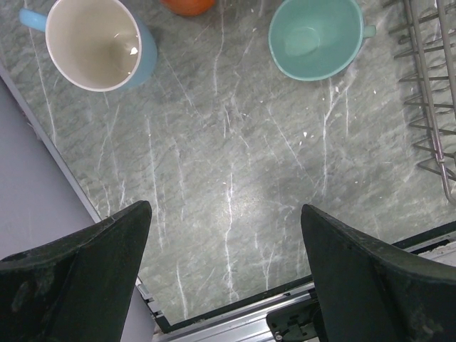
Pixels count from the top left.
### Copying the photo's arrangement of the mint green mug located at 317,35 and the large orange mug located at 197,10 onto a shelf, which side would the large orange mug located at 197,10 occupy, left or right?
left

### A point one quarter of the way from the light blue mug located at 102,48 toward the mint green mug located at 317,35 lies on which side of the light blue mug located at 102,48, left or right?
right

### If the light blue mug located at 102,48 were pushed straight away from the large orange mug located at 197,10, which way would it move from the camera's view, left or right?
left

